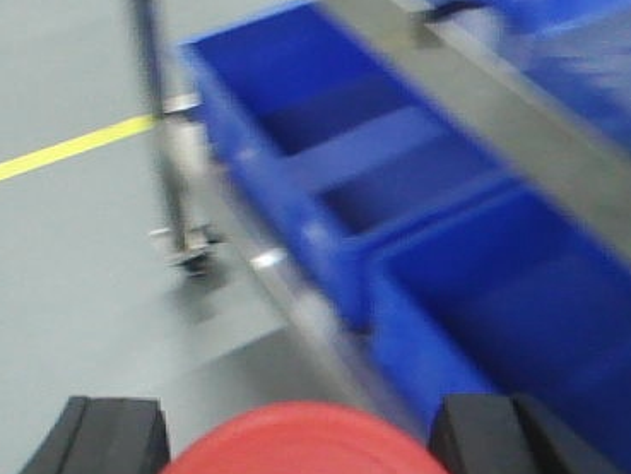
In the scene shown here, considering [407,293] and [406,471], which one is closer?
[406,471]

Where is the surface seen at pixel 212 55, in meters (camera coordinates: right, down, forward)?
(-0.143, -0.253, 1.176)

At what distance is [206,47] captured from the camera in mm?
1162

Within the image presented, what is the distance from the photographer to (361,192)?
1.153m

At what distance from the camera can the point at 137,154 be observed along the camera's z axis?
1.873 m

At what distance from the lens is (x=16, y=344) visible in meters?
1.489

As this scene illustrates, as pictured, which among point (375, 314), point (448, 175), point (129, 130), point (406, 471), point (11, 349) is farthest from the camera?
point (129, 130)

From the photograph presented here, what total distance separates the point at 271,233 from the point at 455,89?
57.4 cm

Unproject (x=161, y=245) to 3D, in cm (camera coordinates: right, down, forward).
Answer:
(-27.7, 1.5, 151.5)

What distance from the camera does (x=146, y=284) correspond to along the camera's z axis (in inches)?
62.61

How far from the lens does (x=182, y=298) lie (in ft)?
5.133

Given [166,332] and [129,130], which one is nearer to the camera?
[166,332]

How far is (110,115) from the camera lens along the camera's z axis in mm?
1984

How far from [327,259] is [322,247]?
15mm

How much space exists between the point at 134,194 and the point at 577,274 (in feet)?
3.372

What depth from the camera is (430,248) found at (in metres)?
0.916

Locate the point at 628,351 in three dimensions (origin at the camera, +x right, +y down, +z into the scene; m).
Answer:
(0.349, 0.128, 0.959)

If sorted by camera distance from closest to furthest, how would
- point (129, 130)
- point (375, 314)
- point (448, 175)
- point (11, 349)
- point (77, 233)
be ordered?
point (375, 314)
point (448, 175)
point (11, 349)
point (77, 233)
point (129, 130)

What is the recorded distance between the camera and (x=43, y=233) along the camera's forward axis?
1.693m

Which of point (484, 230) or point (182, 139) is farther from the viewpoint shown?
point (182, 139)

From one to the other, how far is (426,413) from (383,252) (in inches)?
6.82

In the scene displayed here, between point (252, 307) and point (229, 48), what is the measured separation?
53.2 cm

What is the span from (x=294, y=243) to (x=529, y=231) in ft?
0.914
